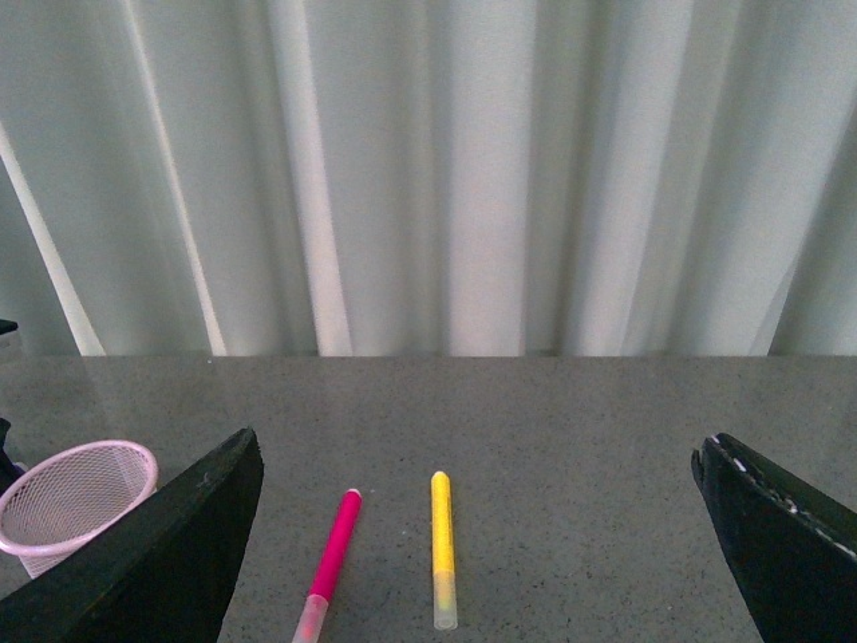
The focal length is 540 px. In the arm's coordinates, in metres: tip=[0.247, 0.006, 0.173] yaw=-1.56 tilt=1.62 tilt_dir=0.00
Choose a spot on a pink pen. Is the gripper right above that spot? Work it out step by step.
Pink pen: at (328, 556)
Going straight down, the gripper lands: below the image
Offset right in the image ≈ -0.089 m
Offset up in the image ≈ 0.192 m
Image right, in the arm's axes = (cos(yaw), sin(yaw)) = (cos(-1.56), sin(-1.56)) = (0.011, -1.000)
Image up, in the arm's axes = (-sin(yaw), cos(yaw)) = (1.000, 0.011)
Move = offset right * image right + offset up * image up = -0.089 * (0.011, -1.000) + 0.192 * (1.000, 0.011) = (0.191, 0.091) m
Goal = tip + move = (0.247, 0.006) + (0.191, 0.091) = (0.438, 0.097) m
Distance to move = sqrt(0.191^2 + 0.091^2) = 0.212 m
Lined up (within 0.02 m)? 0.212 >= 0.02, so no
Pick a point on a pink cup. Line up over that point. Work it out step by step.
Pink cup: at (70, 497)
Going straight down, the gripper lands: below the image
Offset right in the image ≈ -0.264 m
Offset up in the image ≈ 0.197 m
Image right, in the arm's axes = (cos(yaw), sin(yaw)) = (cos(-1.56), sin(-1.56)) = (0.011, -1.000)
Image up, in the arm's axes = (-sin(yaw), cos(yaw)) = (1.000, 0.011)
Move = offset right * image right + offset up * image up = -0.264 * (0.011, -1.000) + 0.197 * (1.000, 0.011) = (0.194, 0.266) m
Goal = tip + move = (0.247, 0.006) + (0.194, 0.266) = (0.441, 0.272) m
Distance to move = sqrt(0.194^2 + 0.266^2) = 0.329 m
Already lined up (within 0.02 m)? 0.329 >= 0.02, so no
